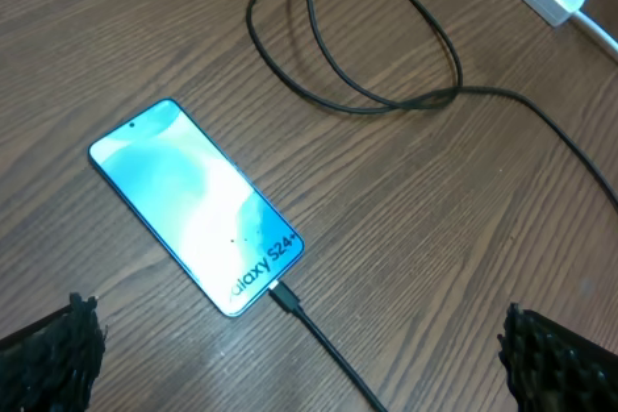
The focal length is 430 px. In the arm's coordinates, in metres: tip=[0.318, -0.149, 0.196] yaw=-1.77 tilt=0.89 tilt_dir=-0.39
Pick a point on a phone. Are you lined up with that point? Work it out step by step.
Phone: pixel (230, 240)
Spot straight below the gripper: (228, 350)
Error right in the image ≈ -0.004 m
Error up in the image ≈ 0.072 m
Image right, in the arm's axes = (cos(yaw), sin(yaw)) = (cos(-1.77), sin(-1.77)) = (-0.198, -0.980)
Image up, in the arm's axes = (-sin(yaw), cos(yaw)) = (0.980, -0.198)
Move = error right × image right + error up × image up = -0.004 × (-0.198, -0.980) + 0.072 × (0.980, -0.198) = (0.071, -0.010) m
New position = tip + move = (0.318, -0.149) + (0.071, -0.010) = (0.389, -0.159) m
Distance to move = √(0.071² + (-0.010)²) = 0.072 m
Lined up (within 0.02 m)? 0.072 ≥ 0.02, so no
